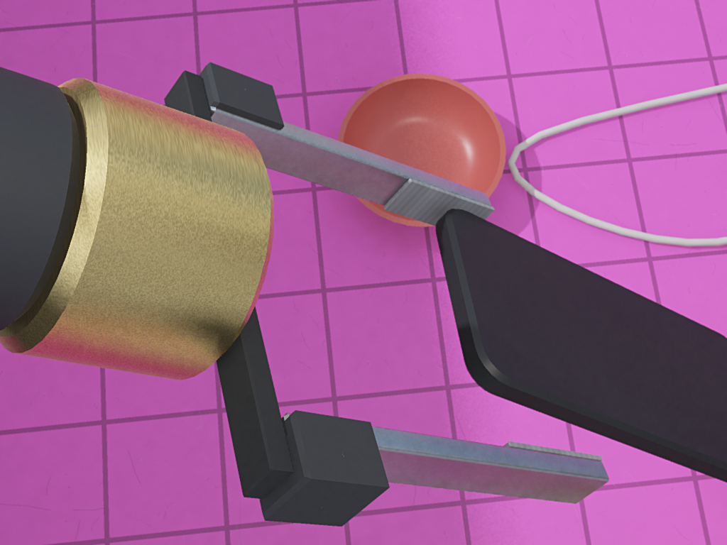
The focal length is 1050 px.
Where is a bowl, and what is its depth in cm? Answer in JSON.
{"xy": [428, 132], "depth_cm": 58.7}
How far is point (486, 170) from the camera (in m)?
0.569
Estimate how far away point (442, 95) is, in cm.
58.2
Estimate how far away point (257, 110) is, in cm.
28.3
